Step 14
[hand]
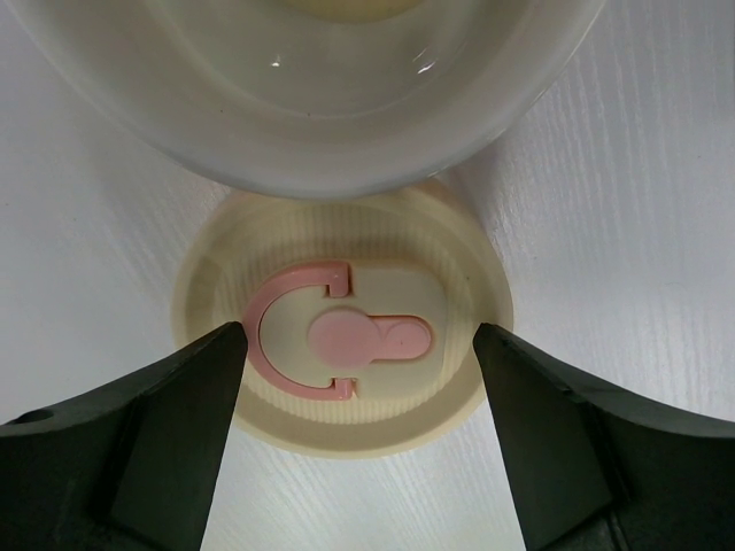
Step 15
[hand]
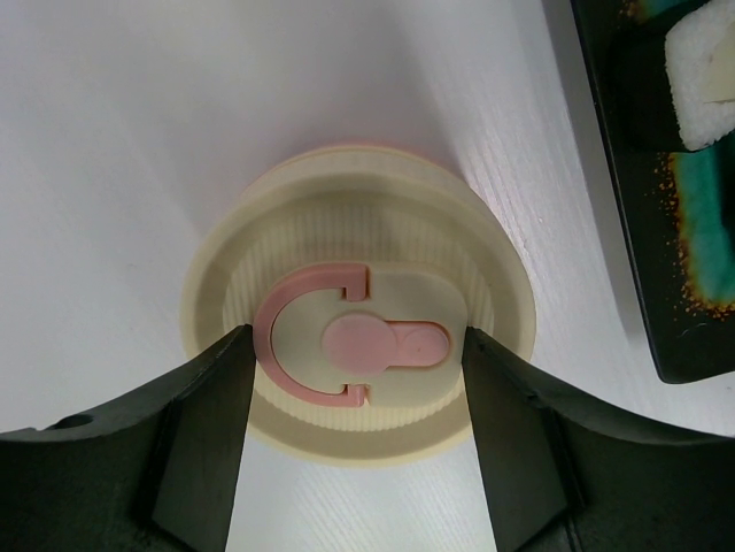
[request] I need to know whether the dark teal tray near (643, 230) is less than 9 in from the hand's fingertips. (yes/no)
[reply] yes
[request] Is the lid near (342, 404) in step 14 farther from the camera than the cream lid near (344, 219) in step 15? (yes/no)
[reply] yes
